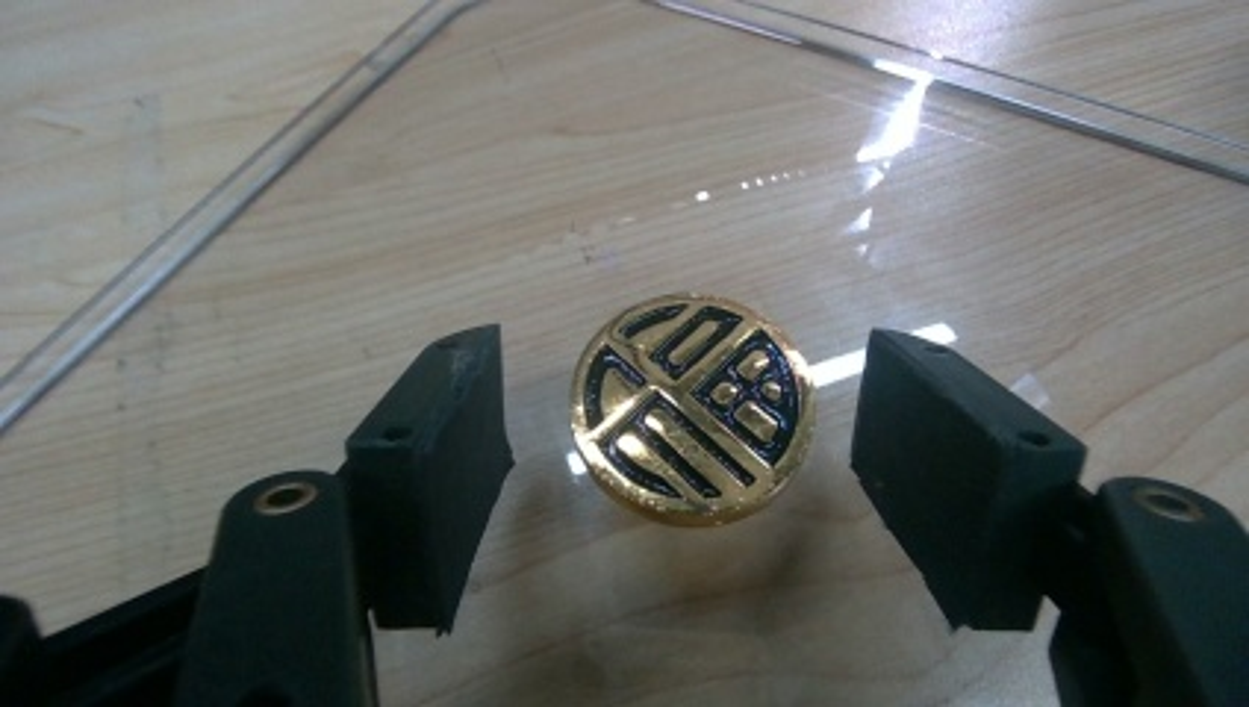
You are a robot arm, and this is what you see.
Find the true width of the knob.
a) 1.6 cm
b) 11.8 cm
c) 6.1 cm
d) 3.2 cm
d

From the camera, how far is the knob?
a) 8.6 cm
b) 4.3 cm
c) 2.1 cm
a

